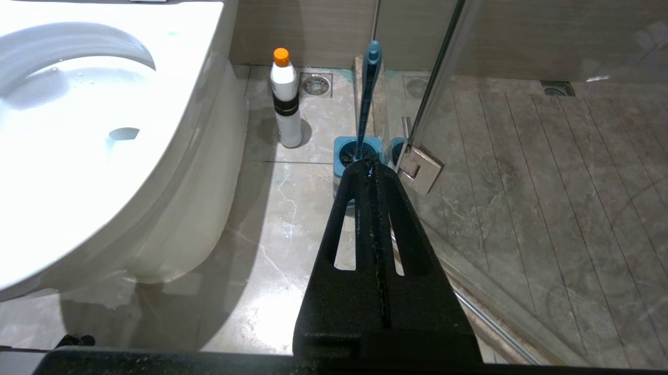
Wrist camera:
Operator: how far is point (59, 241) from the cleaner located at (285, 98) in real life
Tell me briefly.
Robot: Around 49.6 cm.
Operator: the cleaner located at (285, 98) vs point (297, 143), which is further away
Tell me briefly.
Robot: Probably point (297, 143).
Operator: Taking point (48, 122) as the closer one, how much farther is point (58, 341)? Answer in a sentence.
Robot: Point (58, 341) is 10.4 cm farther back.
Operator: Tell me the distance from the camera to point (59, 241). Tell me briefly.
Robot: Close to 34.3 cm.
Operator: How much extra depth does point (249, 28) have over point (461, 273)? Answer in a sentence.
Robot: Point (249, 28) is farther by 25.3 cm.
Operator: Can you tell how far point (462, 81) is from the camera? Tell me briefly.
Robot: Somewhere near 36.7 cm.
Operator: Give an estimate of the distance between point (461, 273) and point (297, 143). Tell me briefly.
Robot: Estimated: 50.6 cm.
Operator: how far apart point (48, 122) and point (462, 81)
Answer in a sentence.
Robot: I'd say 64.1 cm.
